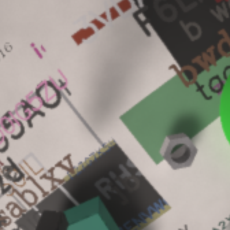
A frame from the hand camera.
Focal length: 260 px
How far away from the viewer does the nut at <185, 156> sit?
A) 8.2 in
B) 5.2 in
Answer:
B) 5.2 in
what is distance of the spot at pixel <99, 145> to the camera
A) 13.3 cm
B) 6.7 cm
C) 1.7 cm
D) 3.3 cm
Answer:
A) 13.3 cm
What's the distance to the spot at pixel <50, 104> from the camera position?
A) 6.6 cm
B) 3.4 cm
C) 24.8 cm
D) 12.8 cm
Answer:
D) 12.8 cm
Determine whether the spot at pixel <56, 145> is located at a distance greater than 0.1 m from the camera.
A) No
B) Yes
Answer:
B) Yes
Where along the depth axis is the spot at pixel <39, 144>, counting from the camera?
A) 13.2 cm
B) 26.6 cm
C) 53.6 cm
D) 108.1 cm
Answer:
A) 13.2 cm
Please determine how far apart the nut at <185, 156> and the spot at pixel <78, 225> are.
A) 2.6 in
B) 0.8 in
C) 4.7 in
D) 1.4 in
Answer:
A) 2.6 in
